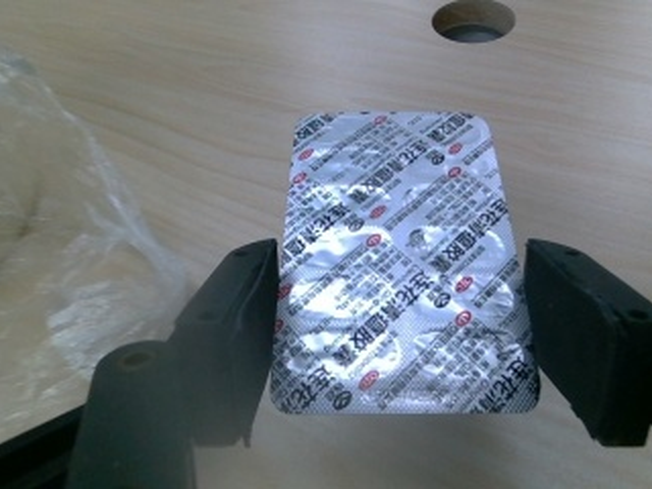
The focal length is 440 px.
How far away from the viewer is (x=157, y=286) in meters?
0.178

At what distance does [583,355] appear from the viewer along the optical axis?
0.072m

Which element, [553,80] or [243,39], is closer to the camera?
[553,80]

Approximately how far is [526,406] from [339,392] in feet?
0.120

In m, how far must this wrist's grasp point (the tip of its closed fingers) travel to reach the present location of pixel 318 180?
0.031

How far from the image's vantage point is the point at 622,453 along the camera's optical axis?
0.410 feet

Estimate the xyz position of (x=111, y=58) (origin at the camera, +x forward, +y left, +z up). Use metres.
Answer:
(0.298, 0.139, 0.121)

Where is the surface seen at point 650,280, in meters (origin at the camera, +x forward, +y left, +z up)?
(0.153, -0.119, -0.013)

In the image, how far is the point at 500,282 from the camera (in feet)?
0.302

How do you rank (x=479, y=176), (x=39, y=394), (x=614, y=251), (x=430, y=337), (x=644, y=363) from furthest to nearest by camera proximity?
(x=614, y=251), (x=39, y=394), (x=479, y=176), (x=430, y=337), (x=644, y=363)

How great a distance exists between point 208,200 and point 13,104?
0.264ft

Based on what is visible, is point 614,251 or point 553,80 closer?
point 614,251

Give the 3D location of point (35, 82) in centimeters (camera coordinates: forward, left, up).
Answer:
(18.5, 11.5, 6.5)

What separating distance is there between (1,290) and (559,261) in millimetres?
206

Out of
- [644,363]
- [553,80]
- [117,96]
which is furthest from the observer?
[117,96]

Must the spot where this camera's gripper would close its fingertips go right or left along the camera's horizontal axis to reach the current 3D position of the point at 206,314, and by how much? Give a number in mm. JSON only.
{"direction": "left", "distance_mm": 37}

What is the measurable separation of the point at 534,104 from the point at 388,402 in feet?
0.617

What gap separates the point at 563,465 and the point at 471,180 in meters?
0.090

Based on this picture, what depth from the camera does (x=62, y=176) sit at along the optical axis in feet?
0.657

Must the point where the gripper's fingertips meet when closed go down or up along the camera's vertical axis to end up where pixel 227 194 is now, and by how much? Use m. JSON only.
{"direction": "up", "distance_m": 0.030}

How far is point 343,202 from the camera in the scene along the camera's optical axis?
0.110 metres

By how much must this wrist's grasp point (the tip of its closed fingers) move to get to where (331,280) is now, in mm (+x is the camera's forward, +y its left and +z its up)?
(-15, 17, -1)

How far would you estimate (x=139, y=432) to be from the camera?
0.054 meters

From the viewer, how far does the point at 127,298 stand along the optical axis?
17.0 cm

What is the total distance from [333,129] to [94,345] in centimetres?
10.1

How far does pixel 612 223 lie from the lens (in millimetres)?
168
